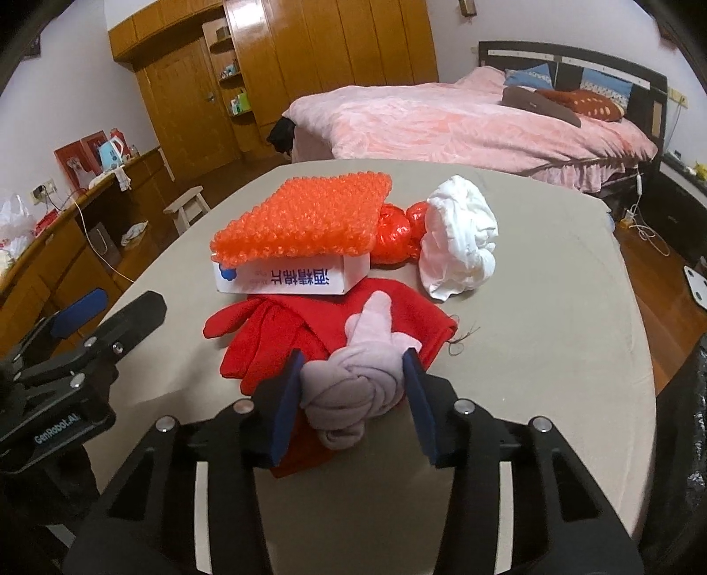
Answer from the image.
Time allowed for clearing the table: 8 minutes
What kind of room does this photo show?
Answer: It shows a bedroom.
From where this photo was taken, how far away is the flat red glove at pixel (273, 336)? Roughly is fine. Reply in plain English.
Answer: Close to 14 cm.
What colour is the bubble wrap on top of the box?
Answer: Orange-red
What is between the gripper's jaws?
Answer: A knotted pale pink cloth item
Who's closer to the camera, the spot at pixel (213, 147) or the knotted pale pink cloth at pixel (353, 384)? Reply in plain English.
Answer: Pretty sure it's the knotted pale pink cloth at pixel (353, 384).
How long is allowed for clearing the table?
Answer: The time allowed is 8 minutes.
